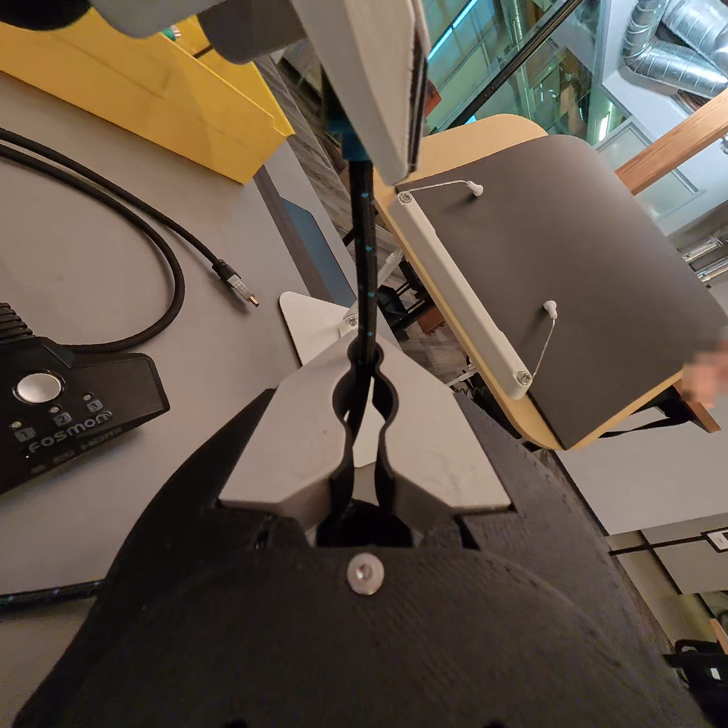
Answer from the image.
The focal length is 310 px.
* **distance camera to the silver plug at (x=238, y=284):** 30 cm
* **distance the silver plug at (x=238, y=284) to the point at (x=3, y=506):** 22 cm
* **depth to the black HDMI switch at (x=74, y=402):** 15 cm
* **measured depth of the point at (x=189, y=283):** 28 cm
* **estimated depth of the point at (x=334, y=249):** 57 cm
